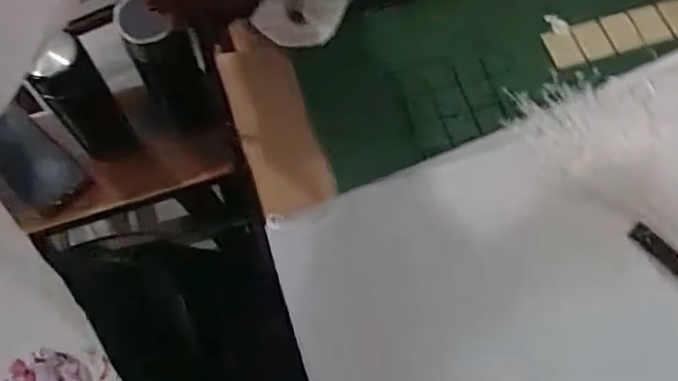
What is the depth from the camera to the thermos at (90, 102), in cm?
66.5
